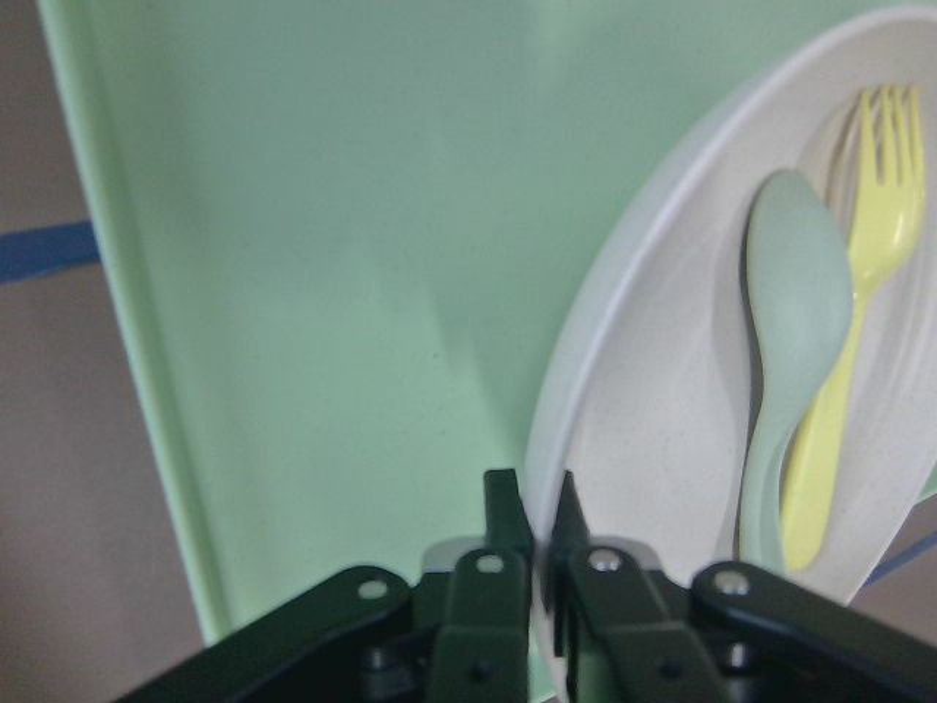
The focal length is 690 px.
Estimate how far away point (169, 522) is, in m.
0.175
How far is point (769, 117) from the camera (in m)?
0.164
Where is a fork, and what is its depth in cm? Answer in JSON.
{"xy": [889, 189], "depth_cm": 18.5}
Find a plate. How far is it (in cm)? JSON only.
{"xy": [649, 394], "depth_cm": 18.5}
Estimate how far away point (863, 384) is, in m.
0.236
